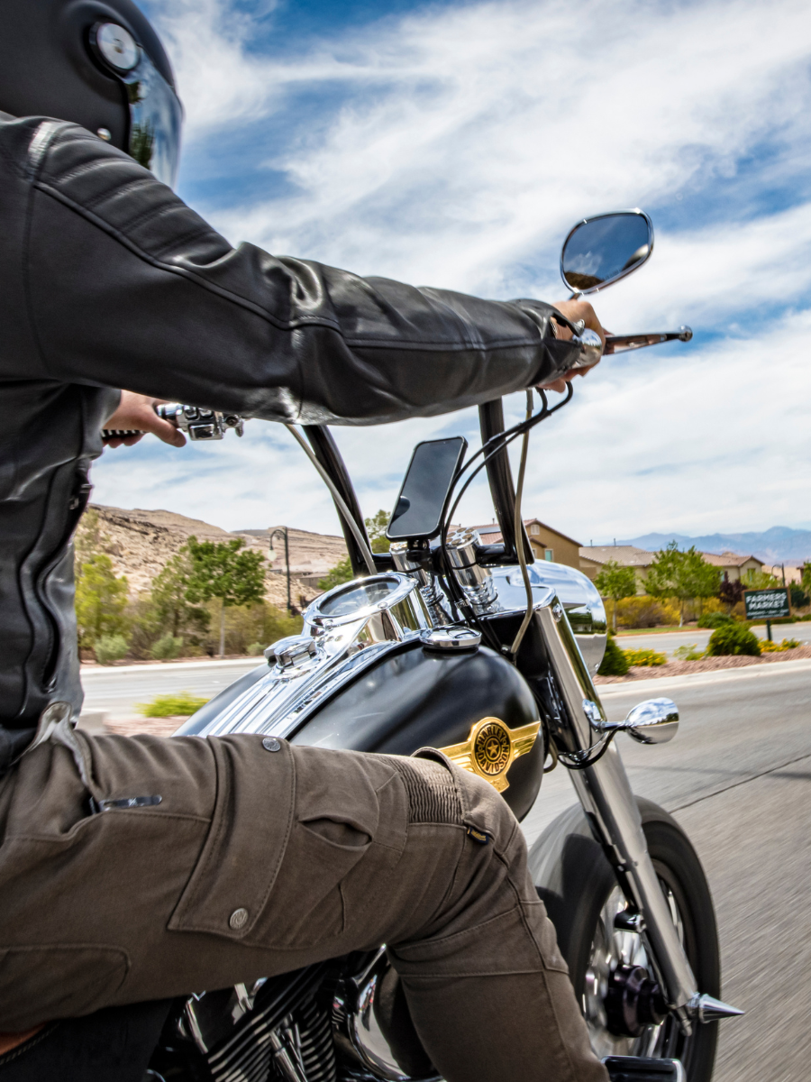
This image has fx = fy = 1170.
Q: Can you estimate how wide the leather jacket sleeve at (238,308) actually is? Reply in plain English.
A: Looks like 0.15m.
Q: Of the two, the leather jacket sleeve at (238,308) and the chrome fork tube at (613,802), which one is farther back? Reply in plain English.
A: The chrome fork tube is further away.
